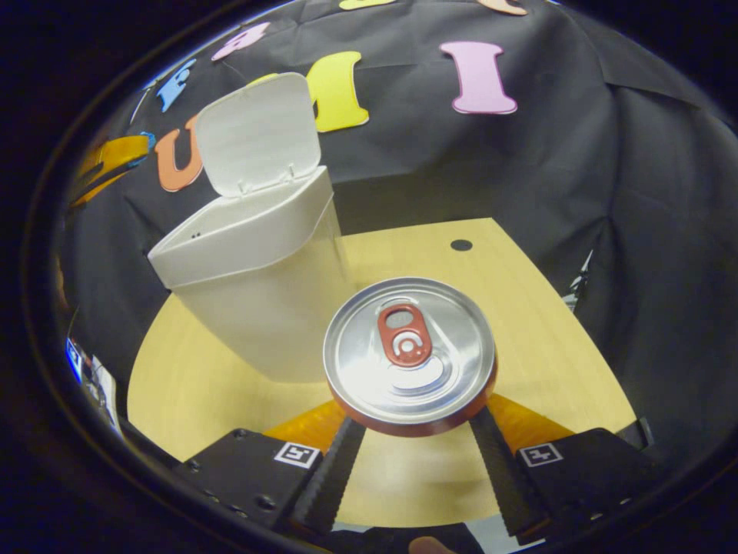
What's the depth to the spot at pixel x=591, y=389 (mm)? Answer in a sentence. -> The depth of the spot at pixel x=591, y=389 is 196 mm.
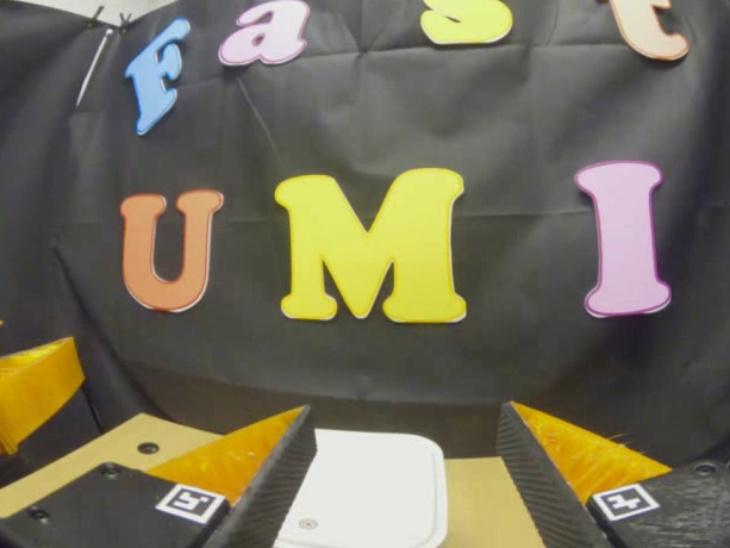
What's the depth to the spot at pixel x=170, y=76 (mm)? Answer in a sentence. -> The depth of the spot at pixel x=170, y=76 is 745 mm.
